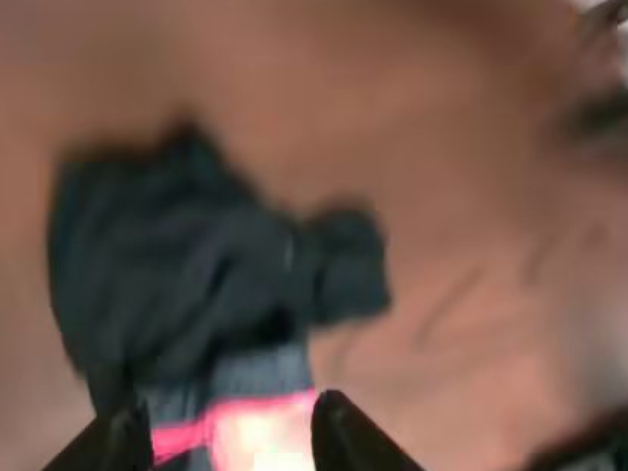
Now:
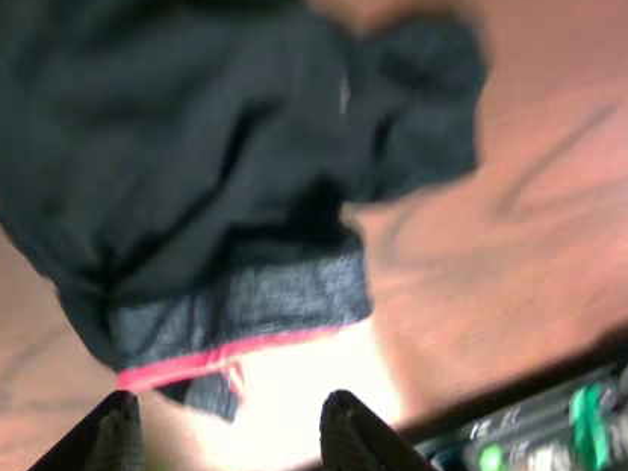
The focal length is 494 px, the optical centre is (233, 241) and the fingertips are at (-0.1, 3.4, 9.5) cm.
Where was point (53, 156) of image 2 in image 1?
[105, 281]
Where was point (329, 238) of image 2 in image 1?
[283, 335]
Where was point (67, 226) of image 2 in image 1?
[106, 329]
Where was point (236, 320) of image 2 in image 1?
[217, 393]
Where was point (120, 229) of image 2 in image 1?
[140, 333]
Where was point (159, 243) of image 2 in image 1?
[165, 345]
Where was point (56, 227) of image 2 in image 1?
[99, 330]
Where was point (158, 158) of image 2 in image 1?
[166, 286]
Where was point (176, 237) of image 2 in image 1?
[176, 341]
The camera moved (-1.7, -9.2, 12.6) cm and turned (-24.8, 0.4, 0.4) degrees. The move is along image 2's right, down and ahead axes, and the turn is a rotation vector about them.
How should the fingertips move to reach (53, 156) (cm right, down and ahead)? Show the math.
Match in image 1: (105, 281)
Lens distortion: small
Corrected for the turn = (105, 281) rotated by (24.8, -0.4, -0.4) degrees = (93, 60)
Shift in y = 60 - 156 = -96 px
Pixels from centre = 60 - 241 = -181 px
Depth = (focal length * move down - pixels from centre * move ahead) / shift = (494 * (-9.2) - (-181) * 12.6) / (-96) = (-4544.8 - (-2280.6)) / (-96) = -2264.2 / (-96) = 23.6 cm
Right of the camera = (x - centre x) * depth / focal length = (53 - 233) * 23.6 / 494 = -8.6 cm
Down from the camera = (y - centre y) * depth / focal length = (156 - 241) * 23.6 / 494 = -4.1 cm
From the fingertips = (right, down, depth) - fingertips = (-8.6, -4.1, 23.6) - (-0.1, 3.4, 9.5) = (-8.5, -7.5, 14.1) cm
Between the fingers? no
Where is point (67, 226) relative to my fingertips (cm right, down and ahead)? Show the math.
Match in image 1: (106, 329)
Lens distortion: small
Corrected for the turn = (106, 329) rotated by (24.8, -0.4, -0.4) degrees = (100, 112)
Shift in y = 112 - 226 = -114 px
Pixels from centre = 112 - 241 = -129 px
Depth = (focal length * move down - pixels from centre * move ahead) / shift = (494 * (-9.2) - (-129) * 12.6) / (-114) = (-4544.8 - (-1625.4)) / (-114) = -2919.4 / (-114) = 25.6 cm
Right of the camera = (x - centre x) * depth / focal length = (67 - 233) * 25.6 / 494 = -8.6 cm
Down from the camera = (y - centre y) * depth / focal length = (226 - 241) * 25.6 / 494 = -0.8 cm
From the fingertips = (right, down, depth) - fingertips = (-8.6, -0.8, 25.6) - (-0.1, 3.4, 9.5) = (-8.5, -4.2, 16.1) cm
Between the fingers? no
